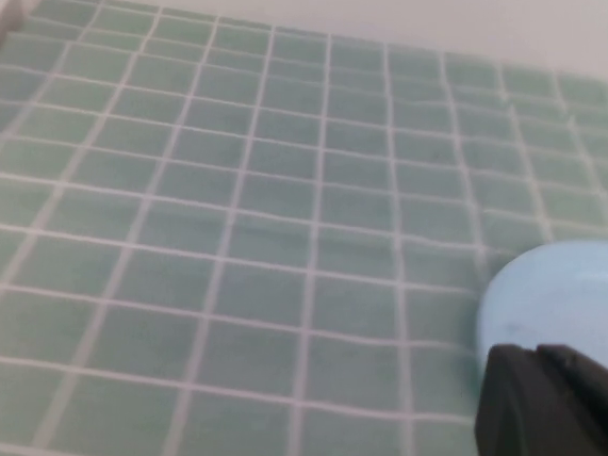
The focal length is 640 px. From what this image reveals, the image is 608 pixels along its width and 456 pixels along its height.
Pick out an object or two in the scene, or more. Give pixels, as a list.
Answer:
- light blue plate (562, 297)

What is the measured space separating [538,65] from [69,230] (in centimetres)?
40.7

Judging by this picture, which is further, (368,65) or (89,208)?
(368,65)

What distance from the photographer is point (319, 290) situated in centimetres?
30.7

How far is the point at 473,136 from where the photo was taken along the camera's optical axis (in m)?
0.444

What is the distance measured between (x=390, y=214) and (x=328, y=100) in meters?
0.129

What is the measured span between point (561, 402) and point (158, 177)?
0.968 ft

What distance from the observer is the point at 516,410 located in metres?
0.093

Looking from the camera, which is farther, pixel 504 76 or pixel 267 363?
pixel 504 76

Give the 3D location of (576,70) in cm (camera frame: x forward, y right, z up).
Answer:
(54.7, 22.5, 13.0)

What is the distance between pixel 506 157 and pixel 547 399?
357 mm

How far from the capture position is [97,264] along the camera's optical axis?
297 mm

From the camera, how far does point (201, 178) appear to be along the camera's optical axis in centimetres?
36.2

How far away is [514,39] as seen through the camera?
0.529 meters

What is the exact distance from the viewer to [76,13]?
504mm

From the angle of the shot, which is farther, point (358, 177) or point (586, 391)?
point (358, 177)

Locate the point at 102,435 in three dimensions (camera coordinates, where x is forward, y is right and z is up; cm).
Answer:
(22.9, -7.2, -7.4)

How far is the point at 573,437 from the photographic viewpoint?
0.082 meters
